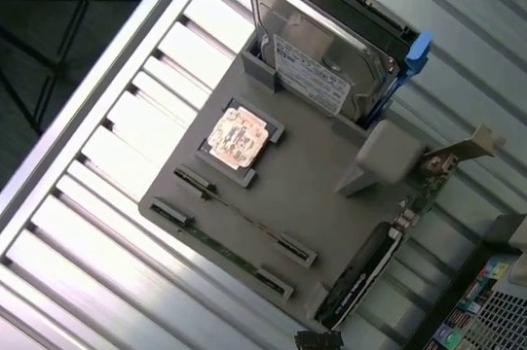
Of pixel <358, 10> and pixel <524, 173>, pixel <358, 10> is higher.
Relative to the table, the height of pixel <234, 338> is 0.0 cm.
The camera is 35.7 cm above the table.
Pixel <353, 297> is 8.0 cm above the table.
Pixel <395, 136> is 14.4 cm above the table.
